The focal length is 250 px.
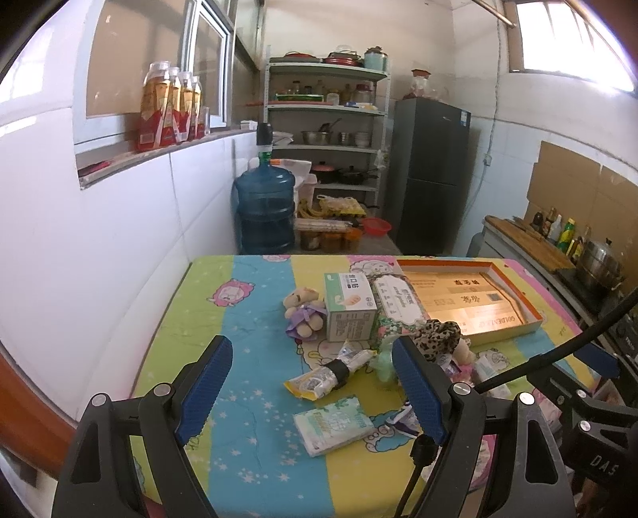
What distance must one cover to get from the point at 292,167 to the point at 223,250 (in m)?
0.74

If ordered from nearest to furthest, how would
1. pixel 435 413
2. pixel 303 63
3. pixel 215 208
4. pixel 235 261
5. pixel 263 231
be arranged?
1. pixel 435 413
2. pixel 235 261
3. pixel 215 208
4. pixel 263 231
5. pixel 303 63

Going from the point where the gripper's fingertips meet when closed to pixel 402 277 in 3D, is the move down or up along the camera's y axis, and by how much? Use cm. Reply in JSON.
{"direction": "up", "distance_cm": 2.8}

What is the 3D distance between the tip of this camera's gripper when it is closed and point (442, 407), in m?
0.08

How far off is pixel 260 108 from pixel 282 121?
33.8cm

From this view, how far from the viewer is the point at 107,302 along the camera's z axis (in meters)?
0.24

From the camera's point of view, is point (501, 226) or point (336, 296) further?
point (501, 226)

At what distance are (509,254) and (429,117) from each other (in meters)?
1.26

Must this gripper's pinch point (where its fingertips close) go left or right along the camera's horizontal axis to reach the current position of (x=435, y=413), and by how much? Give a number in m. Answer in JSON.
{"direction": "right", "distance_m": 0.041}

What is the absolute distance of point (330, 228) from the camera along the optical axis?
1.14m

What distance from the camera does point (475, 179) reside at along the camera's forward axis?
1838mm

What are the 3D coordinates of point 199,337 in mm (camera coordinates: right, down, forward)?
(-183, 102, 353)

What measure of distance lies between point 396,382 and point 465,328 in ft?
0.63

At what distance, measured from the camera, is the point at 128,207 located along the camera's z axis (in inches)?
11.33

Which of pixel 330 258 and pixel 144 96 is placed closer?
pixel 144 96

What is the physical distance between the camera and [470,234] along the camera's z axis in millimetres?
2036

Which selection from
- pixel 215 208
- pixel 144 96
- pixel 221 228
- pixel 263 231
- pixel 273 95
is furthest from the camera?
pixel 273 95

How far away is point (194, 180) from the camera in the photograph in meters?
0.55

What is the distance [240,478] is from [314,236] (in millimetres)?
1058

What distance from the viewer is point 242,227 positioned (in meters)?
1.09

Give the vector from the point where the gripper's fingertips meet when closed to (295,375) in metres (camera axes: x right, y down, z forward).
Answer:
(-0.026, 0.102, 0.179)

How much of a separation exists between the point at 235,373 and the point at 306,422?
0.13m

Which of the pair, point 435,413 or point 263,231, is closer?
point 435,413

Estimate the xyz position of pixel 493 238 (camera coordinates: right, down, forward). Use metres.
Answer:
(1.049, -0.202, 1.161)

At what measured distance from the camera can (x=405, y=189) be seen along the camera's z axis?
1.91 meters

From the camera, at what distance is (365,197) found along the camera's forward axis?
7.473 feet

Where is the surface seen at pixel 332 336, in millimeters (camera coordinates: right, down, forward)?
(26, 92, 352)
